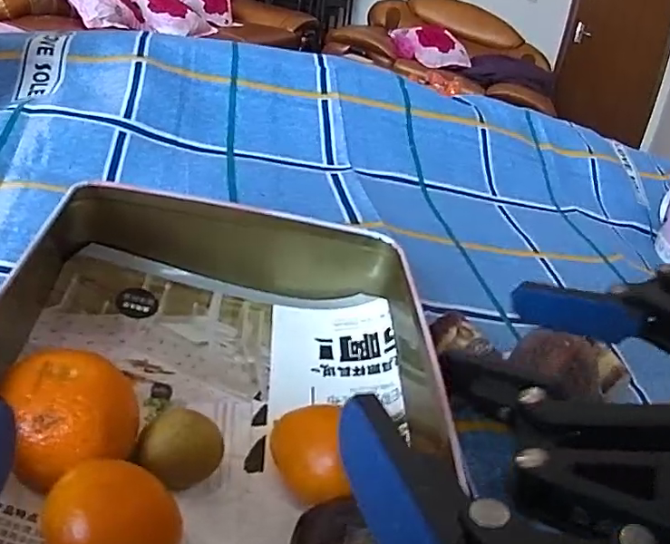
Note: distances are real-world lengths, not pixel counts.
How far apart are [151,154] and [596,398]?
0.304 metres

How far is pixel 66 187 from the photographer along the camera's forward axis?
0.298 m

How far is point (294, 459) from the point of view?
16.7 cm

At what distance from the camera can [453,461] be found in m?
0.154

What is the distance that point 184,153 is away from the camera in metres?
0.366

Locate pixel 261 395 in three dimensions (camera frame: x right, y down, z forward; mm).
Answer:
(-28, 49, 213)

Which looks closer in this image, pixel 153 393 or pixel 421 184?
pixel 153 393

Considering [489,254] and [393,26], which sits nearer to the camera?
[489,254]

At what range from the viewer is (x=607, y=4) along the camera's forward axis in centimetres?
355.7

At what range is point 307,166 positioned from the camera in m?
0.405

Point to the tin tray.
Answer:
(101, 220)

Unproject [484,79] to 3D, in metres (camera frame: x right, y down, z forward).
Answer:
(1.016, -1.191, 3.334)

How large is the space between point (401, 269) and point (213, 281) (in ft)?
0.293

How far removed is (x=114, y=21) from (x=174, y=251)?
2.138 meters

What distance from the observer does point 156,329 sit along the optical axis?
0.225 m

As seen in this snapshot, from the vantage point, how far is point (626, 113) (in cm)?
386.4

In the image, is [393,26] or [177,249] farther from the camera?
[393,26]

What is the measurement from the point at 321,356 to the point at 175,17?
8.263ft

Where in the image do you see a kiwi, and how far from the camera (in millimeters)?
(182,447), 159 millimeters
